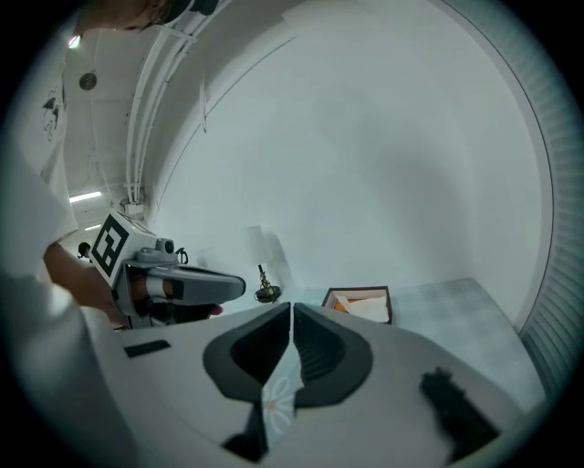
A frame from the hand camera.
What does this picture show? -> A fisheye view from a gripper holding a light-coloured piece of material over a white surface, with a person holding another device on the left and a shallow dark-edged box in front of a white wall.
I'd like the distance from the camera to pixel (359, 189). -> 0.469 metres.
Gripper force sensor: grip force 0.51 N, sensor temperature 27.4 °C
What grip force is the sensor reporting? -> The reported grip force is 0.51 N.
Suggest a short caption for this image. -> Gripper at work by a white wall
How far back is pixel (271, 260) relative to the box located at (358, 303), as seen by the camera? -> 0.415 metres.
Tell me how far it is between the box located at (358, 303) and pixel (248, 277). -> 0.741 metres.
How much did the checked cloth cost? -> Can't tell from the photo.
